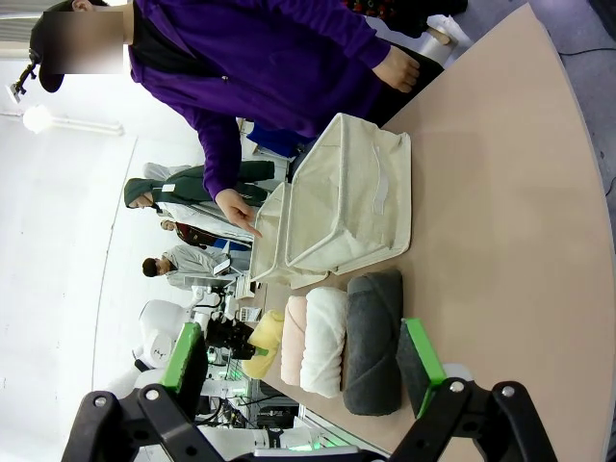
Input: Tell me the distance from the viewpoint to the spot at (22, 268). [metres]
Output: Approximately 4.24 m.
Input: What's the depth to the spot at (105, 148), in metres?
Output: Approximately 5.18 m.
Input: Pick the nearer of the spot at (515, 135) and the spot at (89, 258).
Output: The spot at (515, 135) is closer.
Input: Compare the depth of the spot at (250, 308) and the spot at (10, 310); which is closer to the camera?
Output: I'd say the spot at (250, 308).
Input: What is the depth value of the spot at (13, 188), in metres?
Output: The spot at (13, 188) sits about 4.38 m away.
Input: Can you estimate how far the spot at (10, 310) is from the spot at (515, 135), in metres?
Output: The distance is about 6.18 m.
